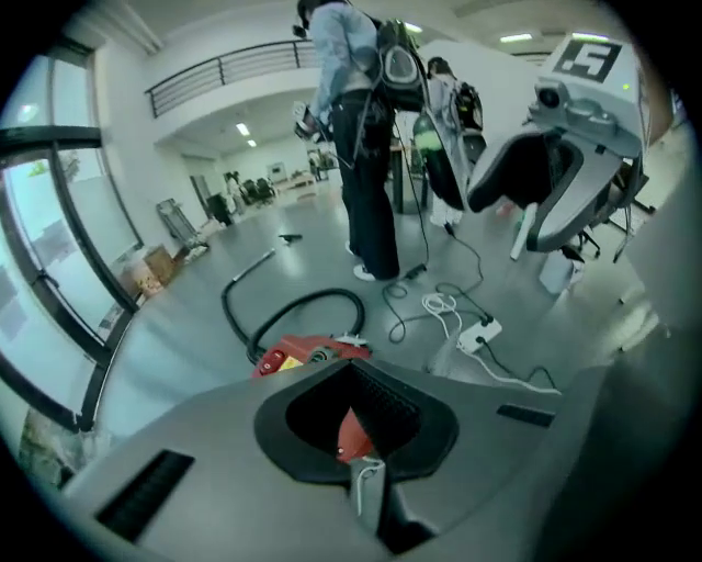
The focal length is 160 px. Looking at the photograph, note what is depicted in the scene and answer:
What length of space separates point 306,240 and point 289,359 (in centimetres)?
142.9

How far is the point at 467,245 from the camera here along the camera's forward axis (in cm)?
114.9

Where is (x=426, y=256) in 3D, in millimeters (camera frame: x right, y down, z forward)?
(551, -169, 1119)

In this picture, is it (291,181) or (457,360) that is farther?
(291,181)

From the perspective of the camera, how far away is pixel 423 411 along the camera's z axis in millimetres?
50

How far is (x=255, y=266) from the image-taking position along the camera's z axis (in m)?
1.386

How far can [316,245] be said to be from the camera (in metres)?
1.478

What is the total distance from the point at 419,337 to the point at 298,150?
5057 mm

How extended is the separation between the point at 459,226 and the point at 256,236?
7.694 feet

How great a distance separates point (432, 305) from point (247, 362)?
988 mm

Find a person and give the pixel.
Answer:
(361, 143)

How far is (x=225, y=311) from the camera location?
37.84 inches

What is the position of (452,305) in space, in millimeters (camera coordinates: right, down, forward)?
(536, 135, 775)

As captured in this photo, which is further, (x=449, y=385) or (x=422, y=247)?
(x=422, y=247)

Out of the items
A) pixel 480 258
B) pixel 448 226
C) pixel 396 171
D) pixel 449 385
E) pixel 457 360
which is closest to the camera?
pixel 449 385

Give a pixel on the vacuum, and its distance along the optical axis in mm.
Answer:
[297, 353], 303 mm

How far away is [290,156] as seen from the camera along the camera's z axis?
367.5 centimetres

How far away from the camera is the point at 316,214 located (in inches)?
85.13

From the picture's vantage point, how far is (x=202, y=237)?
2.336m
